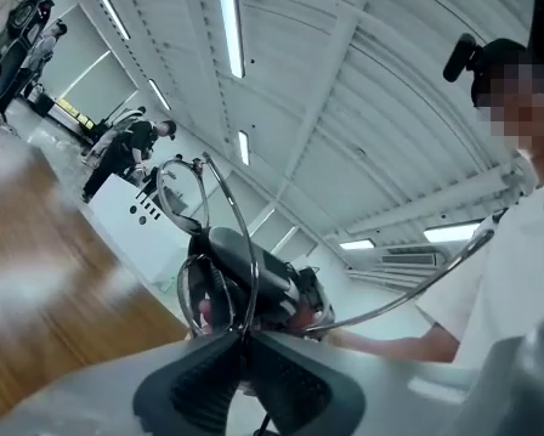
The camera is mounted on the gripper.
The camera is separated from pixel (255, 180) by 4.75 m.
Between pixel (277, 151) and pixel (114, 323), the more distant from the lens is pixel (277, 151).
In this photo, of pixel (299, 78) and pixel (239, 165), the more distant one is pixel (239, 165).
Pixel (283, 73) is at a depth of 2.06 m.
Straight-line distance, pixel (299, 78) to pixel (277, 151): 1.71 m.
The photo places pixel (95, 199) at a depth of 1.75 m.
